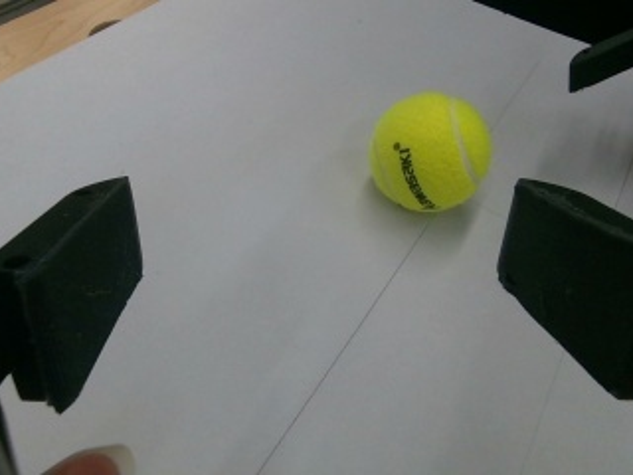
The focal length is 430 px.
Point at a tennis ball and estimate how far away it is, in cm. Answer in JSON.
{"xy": [430, 141], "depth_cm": 21.5}
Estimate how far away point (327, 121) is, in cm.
30.4
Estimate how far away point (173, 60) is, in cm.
33.0
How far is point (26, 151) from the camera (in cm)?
26.6
